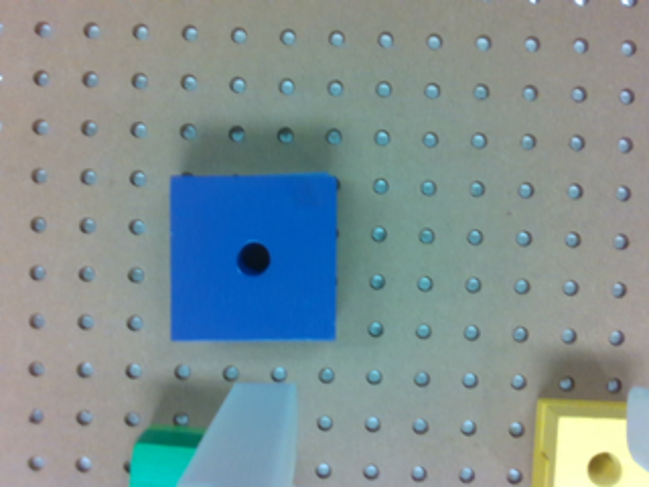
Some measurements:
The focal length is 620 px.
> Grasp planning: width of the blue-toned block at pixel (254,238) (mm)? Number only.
79
